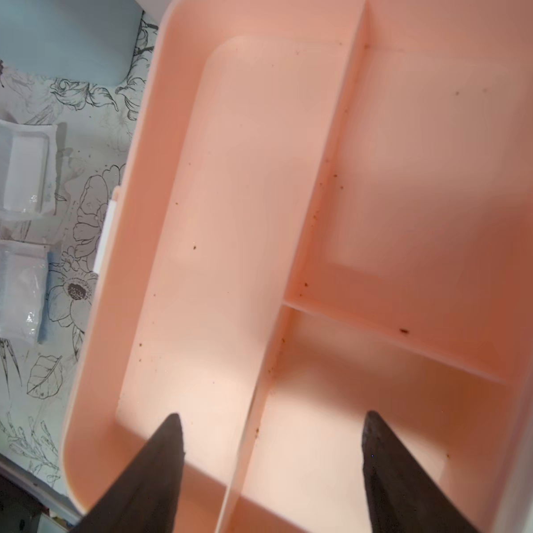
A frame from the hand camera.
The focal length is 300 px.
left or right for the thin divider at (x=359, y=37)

right

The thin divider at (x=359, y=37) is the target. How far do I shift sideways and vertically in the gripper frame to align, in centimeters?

3.1 right, 10.6 up

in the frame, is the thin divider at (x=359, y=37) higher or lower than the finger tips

higher

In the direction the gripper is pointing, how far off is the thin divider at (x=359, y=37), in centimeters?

6.6

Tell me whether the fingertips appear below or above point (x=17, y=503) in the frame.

above

